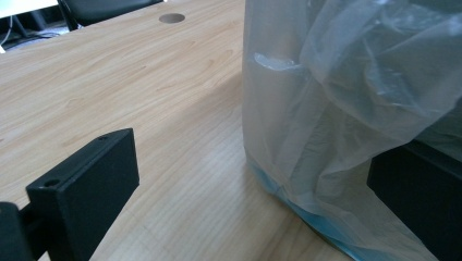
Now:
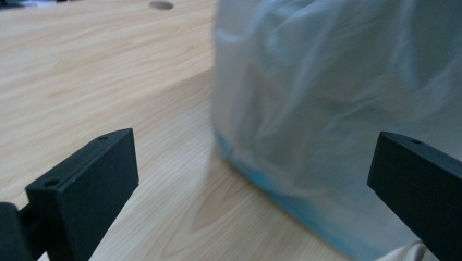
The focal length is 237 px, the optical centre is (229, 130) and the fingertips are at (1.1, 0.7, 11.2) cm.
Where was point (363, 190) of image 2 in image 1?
out of view
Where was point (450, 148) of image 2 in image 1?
out of view
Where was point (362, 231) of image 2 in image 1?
out of view
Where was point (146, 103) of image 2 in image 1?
[171, 141]
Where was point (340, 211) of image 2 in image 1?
out of view
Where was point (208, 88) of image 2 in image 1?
[239, 111]
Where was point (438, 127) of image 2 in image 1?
out of view
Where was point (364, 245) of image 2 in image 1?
out of view
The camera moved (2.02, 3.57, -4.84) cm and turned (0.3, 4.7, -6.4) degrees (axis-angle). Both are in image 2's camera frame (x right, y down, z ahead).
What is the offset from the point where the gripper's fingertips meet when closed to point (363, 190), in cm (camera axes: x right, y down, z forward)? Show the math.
In image 1: out of view, so can't triangulate
Estimated depth ≈ 16.2 cm
Right of the camera = (x - centre x) × depth / focal length = (363 - 229) × 16.2 / 237 = 9.2 cm
Down from the camera = (y - centre y) × depth / focal length = (190 - 130) × 16.2 / 237 = 4.1 cm
Offset = (right, down, depth) - fingertips = (9.2, 4.1, 16.2) - (1.1, 0.7, 11.2) = (8.1, 3.4, 5.0) cm
Between the fingers? no
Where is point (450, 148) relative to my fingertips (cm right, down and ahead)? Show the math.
In image 1: out of view, so can't triangulate
Estimated depth ≈ 11.0 cm
Right of the camera ≈ 10.4 cm
Down from the camera ≈ 0.9 cm
Offset = (right, down, depth) - fingertips = (10.4, 0.9, 11.0) - (1.1, 0.7, 11.2) = (9.3, 0.2, -0.2) cm
Between the fingers? no
